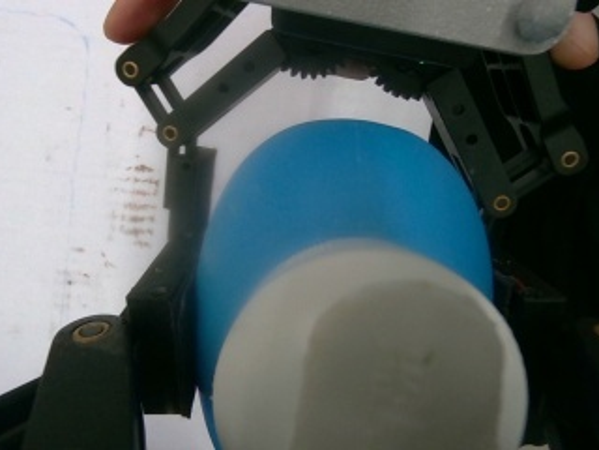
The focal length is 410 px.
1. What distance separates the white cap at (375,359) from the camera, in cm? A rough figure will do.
The camera is 5 centimetres from the white cap at (375,359).
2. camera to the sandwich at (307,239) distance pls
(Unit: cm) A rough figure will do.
I don't see a sandwich.
